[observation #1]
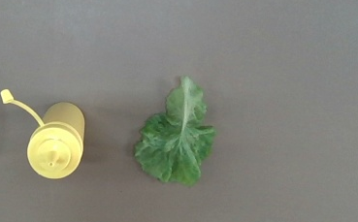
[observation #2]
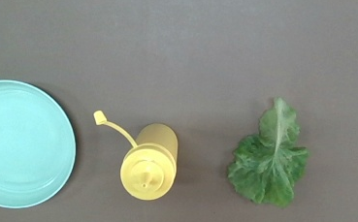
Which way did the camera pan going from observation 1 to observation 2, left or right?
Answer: left
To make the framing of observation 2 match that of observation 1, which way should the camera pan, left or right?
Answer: right
